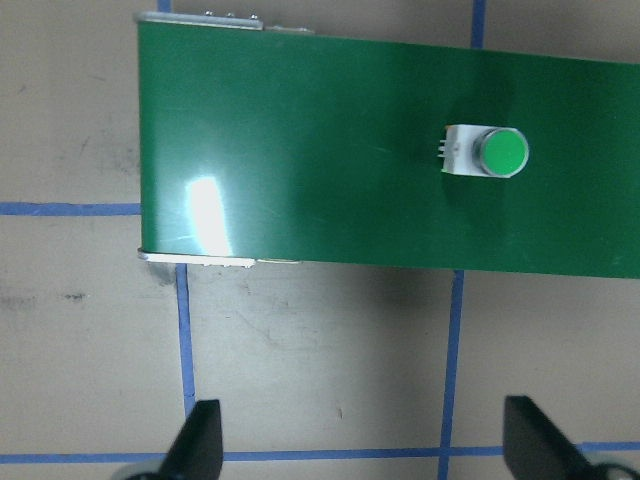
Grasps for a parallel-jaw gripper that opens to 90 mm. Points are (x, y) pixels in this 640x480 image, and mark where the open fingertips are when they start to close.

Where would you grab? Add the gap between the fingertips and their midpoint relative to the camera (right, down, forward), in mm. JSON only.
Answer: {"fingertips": [[472, 190], [484, 111]], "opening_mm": 55, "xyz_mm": [107, -60, 325]}

